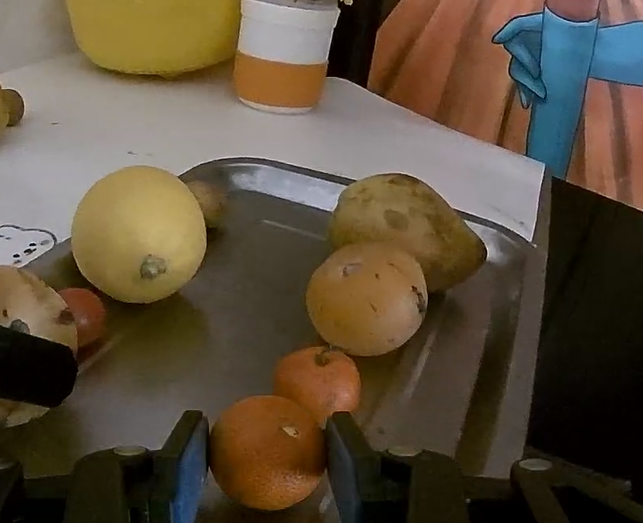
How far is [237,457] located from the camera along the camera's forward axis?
13.4cm

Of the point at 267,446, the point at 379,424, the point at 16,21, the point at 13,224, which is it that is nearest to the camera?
the point at 267,446

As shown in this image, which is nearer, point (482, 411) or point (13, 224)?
point (482, 411)

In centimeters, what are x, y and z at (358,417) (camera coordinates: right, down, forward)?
(1.4, 5.5, 20.9)

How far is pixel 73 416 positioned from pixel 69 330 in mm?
37

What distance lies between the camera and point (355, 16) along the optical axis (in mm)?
798

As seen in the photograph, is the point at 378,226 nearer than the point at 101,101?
Yes

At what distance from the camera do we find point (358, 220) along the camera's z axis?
0.26 m

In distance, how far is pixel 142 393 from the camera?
0.20 m

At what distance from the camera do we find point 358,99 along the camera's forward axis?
1.885 ft

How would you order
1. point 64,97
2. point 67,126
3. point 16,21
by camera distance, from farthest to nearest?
point 16,21 → point 64,97 → point 67,126

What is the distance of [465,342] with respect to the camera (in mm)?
256

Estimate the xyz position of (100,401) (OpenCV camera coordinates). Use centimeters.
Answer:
(-7.7, 4.9, 19.5)

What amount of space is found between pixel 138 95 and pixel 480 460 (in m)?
0.42

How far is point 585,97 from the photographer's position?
72.2 centimetres

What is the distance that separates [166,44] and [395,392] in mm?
391

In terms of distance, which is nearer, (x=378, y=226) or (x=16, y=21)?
(x=378, y=226)

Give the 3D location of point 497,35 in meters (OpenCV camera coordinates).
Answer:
(0.238, -0.299, 0.735)

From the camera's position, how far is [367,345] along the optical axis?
220mm

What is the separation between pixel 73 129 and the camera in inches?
15.89

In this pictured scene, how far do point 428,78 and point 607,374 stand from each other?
1.772 ft

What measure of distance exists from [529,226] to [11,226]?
1.083 feet

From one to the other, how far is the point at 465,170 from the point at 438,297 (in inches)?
8.37
